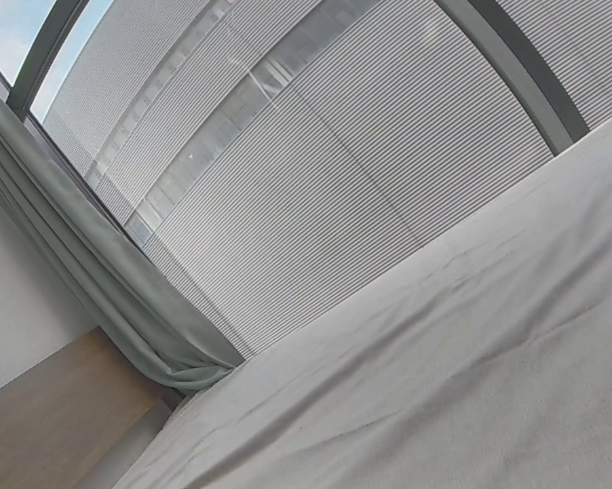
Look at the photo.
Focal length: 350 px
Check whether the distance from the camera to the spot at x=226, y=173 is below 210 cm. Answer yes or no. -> Yes.
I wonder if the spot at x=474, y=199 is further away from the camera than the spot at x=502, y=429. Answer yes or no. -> Yes.
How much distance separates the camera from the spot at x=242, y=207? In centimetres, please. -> 124
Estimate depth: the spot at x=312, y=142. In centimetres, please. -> 115
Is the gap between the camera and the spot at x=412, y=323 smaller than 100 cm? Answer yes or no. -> Yes.
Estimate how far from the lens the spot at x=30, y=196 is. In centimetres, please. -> 118
